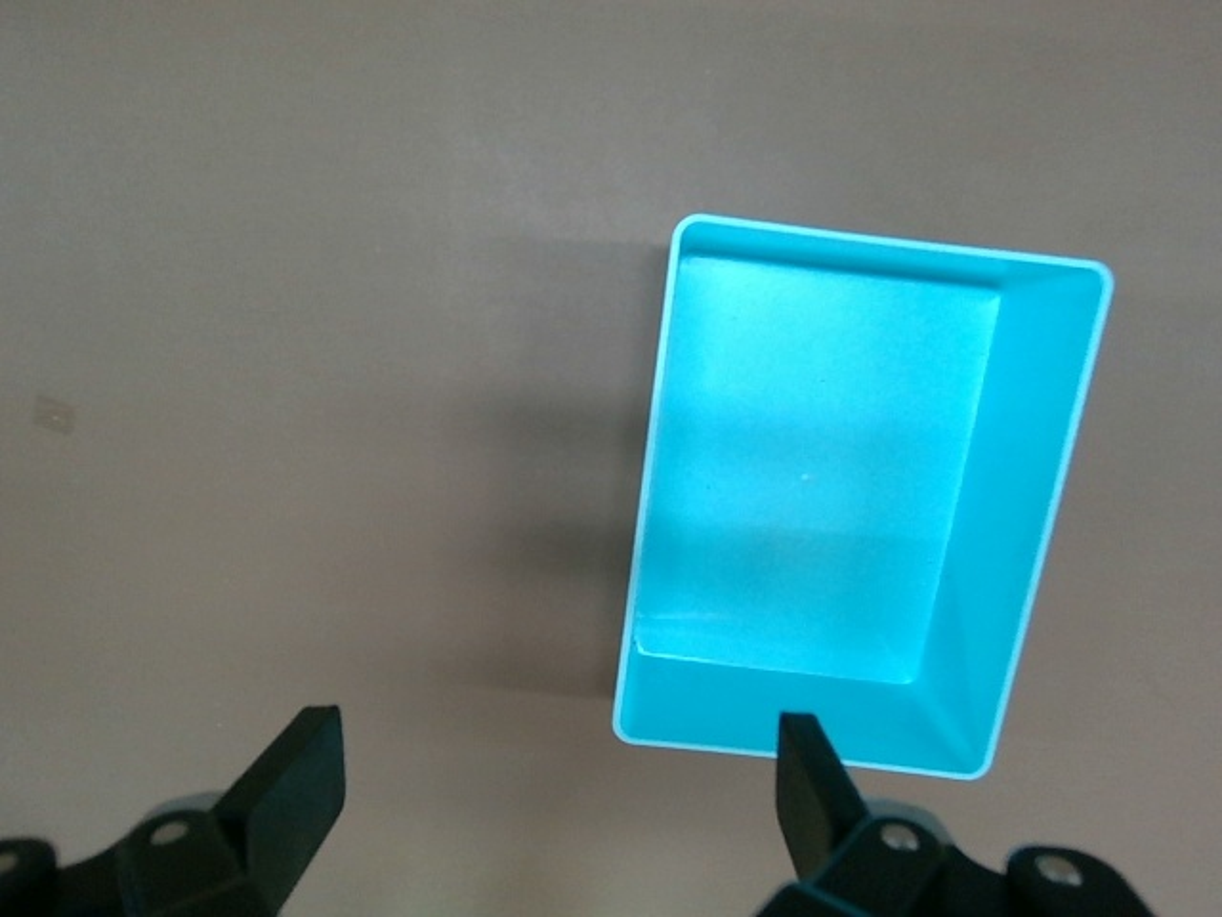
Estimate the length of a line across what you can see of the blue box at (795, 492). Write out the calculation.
Physical size ~ 25.3 cm
Endpoints: (645, 474), (1050, 524)
Size in pixels = sqrt((1050 - 645)**2 + (524 - 474)**2) = 408 px
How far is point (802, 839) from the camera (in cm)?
12.7
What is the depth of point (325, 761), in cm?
14.2
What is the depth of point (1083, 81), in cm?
46.4
